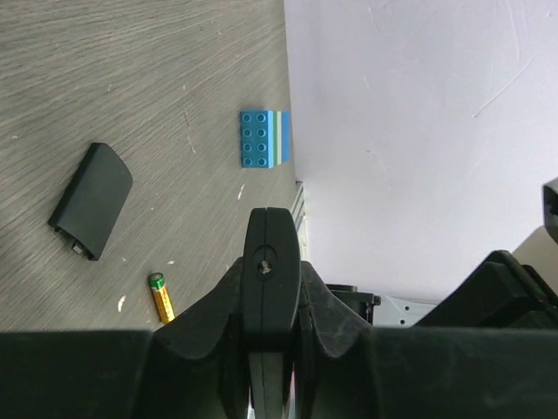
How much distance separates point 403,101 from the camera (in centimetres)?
68.2

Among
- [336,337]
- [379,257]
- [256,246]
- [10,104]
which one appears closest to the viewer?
[336,337]

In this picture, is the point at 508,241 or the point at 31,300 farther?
the point at 508,241

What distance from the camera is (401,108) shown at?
68.9 centimetres

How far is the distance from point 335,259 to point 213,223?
537 millimetres

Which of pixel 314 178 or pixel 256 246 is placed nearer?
pixel 256 246

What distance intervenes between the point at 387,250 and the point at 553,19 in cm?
47.9

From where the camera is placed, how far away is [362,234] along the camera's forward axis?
2.746 ft

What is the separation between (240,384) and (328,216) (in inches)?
29.50

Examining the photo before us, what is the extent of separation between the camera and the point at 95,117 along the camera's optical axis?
0.221 metres

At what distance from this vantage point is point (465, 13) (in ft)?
1.964

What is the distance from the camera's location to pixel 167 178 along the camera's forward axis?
0.300m

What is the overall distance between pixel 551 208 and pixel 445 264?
0.707 metres

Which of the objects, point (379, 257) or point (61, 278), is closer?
point (61, 278)

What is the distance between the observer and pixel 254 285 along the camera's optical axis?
0.292ft

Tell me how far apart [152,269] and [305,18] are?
51.1 centimetres

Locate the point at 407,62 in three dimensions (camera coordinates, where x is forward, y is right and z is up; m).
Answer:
(0.650, 0.207, 0.236)

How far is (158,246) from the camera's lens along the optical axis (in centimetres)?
29.1

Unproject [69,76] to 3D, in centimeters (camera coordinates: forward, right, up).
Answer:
(20.1, -10.5, 6.7)

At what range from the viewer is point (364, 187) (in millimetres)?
778

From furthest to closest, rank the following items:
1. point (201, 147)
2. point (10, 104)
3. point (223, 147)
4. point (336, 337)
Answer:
point (223, 147)
point (201, 147)
point (10, 104)
point (336, 337)

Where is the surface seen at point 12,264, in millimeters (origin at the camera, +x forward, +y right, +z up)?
(174, -116, -24)

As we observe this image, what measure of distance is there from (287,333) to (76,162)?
173mm
